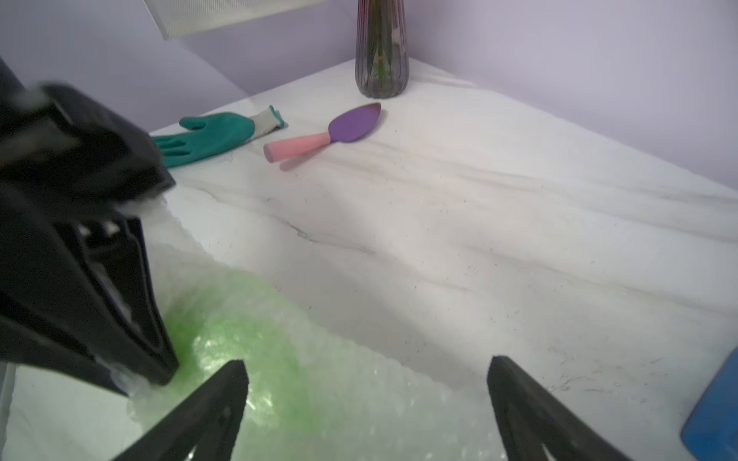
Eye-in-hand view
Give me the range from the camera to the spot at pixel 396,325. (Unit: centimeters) 23.2 centimeters
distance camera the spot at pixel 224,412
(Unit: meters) 0.083 meters
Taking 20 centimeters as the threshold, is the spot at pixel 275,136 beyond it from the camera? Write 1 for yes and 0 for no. 1
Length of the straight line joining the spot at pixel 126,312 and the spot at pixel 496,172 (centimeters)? 38.2 centimeters
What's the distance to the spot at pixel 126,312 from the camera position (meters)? 0.112 meters
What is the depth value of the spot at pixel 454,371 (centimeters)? 20.8 centimeters
